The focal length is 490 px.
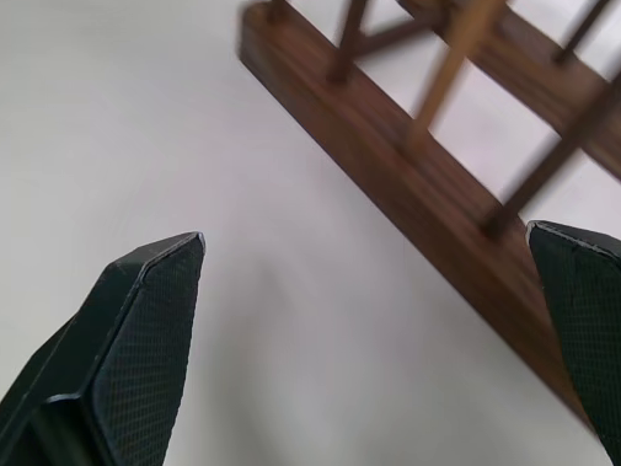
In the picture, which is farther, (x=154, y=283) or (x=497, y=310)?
(x=497, y=310)

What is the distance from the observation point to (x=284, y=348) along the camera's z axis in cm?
13.6

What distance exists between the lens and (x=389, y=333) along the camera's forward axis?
5.73 inches

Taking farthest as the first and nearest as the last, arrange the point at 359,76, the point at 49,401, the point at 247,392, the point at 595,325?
the point at 359,76
the point at 247,392
the point at 595,325
the point at 49,401

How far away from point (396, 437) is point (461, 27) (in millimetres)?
111

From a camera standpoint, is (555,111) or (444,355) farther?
(555,111)

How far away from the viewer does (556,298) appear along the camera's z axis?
3.58 inches

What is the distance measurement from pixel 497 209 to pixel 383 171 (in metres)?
0.04

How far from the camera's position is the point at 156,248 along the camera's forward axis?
0.286 ft

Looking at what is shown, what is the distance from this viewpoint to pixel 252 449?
120 mm

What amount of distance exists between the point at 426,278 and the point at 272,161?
6.8cm

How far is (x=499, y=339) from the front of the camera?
5.94 inches

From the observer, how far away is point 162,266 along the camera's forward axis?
81mm

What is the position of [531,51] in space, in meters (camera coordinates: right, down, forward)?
(0.099, -0.082, 0.211)

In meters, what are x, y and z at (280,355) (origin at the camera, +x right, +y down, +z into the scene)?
(-0.008, 0.034, 0.134)

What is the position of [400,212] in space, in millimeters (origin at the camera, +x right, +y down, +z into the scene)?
(31, -7, 168)

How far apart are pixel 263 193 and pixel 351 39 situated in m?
0.06

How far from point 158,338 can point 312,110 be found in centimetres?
12.5

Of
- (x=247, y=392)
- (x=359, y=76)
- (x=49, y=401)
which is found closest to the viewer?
(x=49, y=401)

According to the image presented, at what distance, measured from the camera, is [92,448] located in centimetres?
6.1

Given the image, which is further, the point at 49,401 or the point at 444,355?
the point at 444,355

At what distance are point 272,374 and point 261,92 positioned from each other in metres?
0.11

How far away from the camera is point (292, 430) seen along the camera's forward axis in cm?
12.5
